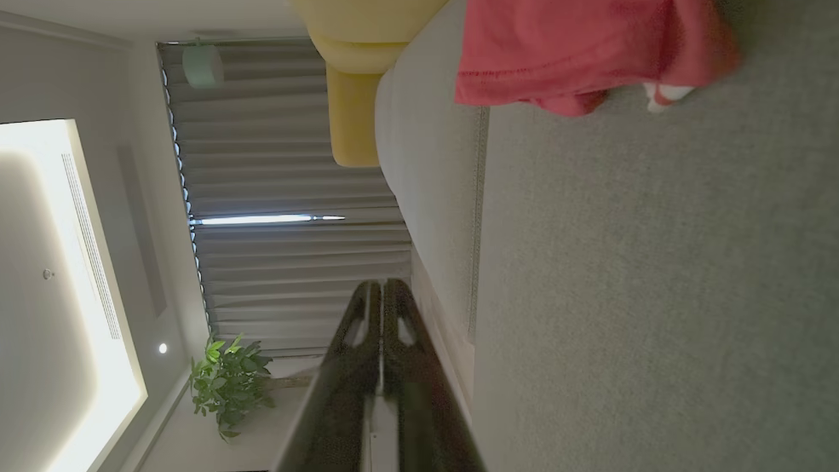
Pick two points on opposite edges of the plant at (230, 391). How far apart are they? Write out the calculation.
Physical size: about 71.2 cm
Edges: (228, 348), (234, 436)
Size in the image = sqrt((234 - 228)^2 + (436 - 348)^2) = 88 px
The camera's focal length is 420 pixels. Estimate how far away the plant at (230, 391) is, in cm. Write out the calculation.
Depth = focal length * physical size / size in the image = 420 * 71.2 / 88 = 339.8 cm
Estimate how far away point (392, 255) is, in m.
3.990
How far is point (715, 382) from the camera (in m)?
0.133
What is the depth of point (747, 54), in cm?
11.7
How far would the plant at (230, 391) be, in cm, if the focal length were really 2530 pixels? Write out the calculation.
Depth = focal length * physical size / size in the image = 2530 * 71.2 / 88 = 2047.0 cm
